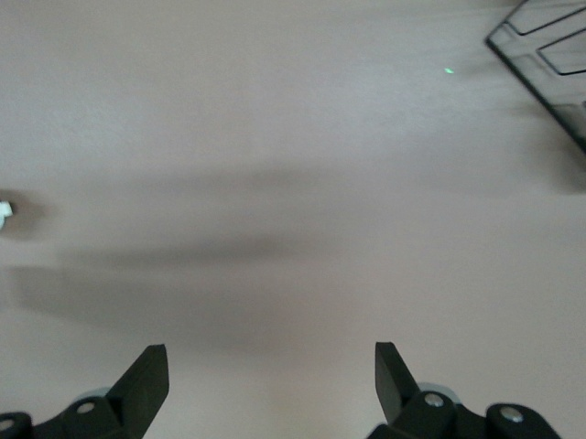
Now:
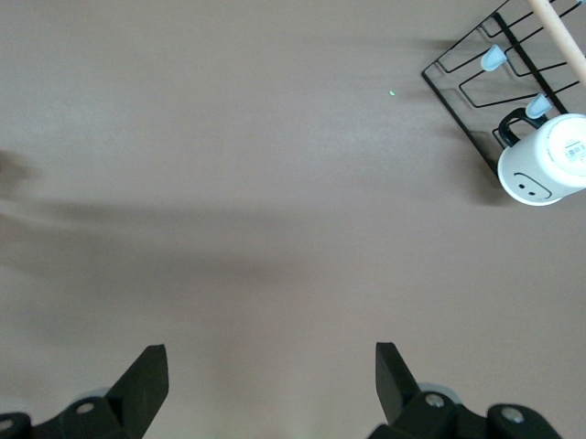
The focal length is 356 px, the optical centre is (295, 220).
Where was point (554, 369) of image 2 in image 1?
out of view
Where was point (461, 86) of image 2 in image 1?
[541, 50]
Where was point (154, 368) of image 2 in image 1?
on the gripper
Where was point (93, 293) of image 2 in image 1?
[132, 329]
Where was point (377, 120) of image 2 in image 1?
[432, 106]
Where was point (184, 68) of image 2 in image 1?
[196, 72]
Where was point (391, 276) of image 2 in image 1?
[460, 286]
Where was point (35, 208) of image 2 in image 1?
[59, 246]
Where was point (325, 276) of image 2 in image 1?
[383, 292]
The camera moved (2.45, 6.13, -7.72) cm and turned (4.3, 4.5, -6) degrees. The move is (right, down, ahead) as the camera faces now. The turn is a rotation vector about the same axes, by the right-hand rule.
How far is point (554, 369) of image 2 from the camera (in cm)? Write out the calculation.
Same point in image 1: out of view, so can't triangulate
Depth ~ 59.7 cm
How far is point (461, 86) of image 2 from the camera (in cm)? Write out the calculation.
Same point in image 1: (541, 50)
Lens distortion: small
Without the rotation = (541, 50) rotated by (-4.3, -4.5, 6) degrees = (509, 112)
Parallax in x = 509 - 461 = 48 px
Pixels from centre = 509 - 295 = 214 px
Depth = (focal length * move right - pixels from centre * move ahead) / parallax = (356 * 2.45 - 214 * (-7.72)) / 48 = (872.2 - (-1652.08)) / 48 = 2524.28 / 48 = 52.6 cm
